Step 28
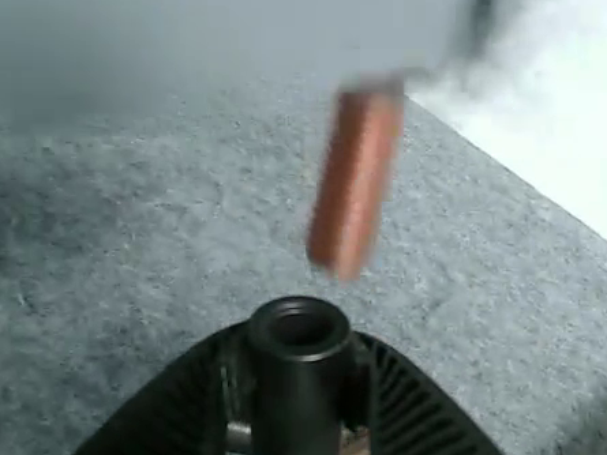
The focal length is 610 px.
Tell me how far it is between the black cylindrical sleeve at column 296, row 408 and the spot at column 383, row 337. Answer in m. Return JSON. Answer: {"result_m": 0.19}
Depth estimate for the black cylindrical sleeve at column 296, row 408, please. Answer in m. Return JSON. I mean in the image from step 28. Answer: {"result_m": 0.10}
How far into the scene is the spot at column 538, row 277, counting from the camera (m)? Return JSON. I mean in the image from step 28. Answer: {"result_m": 0.37}
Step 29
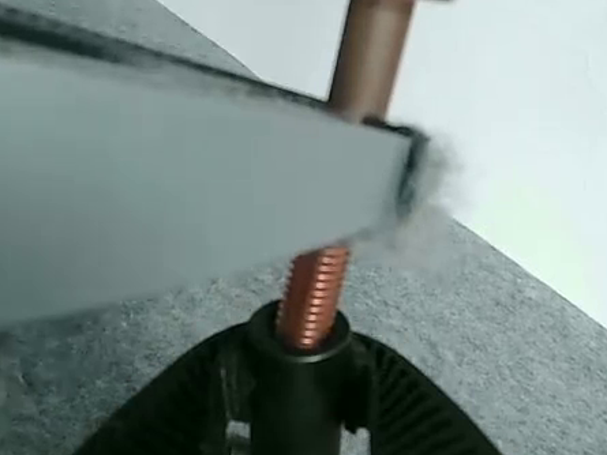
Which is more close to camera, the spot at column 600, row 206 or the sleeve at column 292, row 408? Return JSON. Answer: {"result": "sleeve at column 292, row 408"}
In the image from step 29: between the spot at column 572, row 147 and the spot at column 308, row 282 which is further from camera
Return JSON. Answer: {"result": "spot at column 572, row 147"}
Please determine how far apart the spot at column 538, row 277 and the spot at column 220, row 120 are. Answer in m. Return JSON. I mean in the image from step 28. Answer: {"result_m": 0.21}
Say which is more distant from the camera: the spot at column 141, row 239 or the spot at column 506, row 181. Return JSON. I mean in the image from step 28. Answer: {"result": "spot at column 506, row 181"}
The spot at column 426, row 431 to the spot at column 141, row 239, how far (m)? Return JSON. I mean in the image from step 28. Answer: {"result_m": 0.21}
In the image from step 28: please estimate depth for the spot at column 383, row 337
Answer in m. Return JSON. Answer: {"result_m": 0.29}
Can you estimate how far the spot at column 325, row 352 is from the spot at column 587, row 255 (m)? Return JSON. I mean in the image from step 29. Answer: {"result_m": 0.38}
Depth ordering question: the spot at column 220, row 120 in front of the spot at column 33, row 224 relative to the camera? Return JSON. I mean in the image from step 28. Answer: {"result": false}
